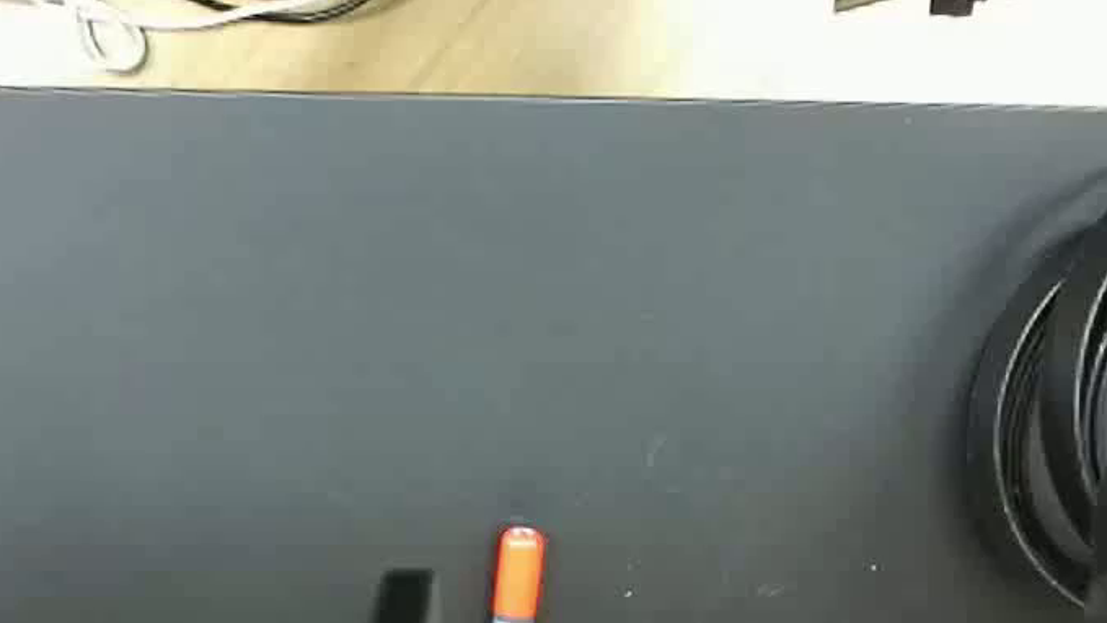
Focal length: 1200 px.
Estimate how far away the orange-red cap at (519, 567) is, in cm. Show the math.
True size ~ 4.1 cm
Opposite edges: (514, 618), (524, 527)
Size in the image = sqrt((524 - 514)**2 + (618 - 527)**2) = 92 px
Distance = focal length * true size / size in the image = 1200 * 4.1 / 92 = 53.5 cm
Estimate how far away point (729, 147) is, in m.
0.500
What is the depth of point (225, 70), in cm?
120.6
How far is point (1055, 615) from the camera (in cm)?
60.2
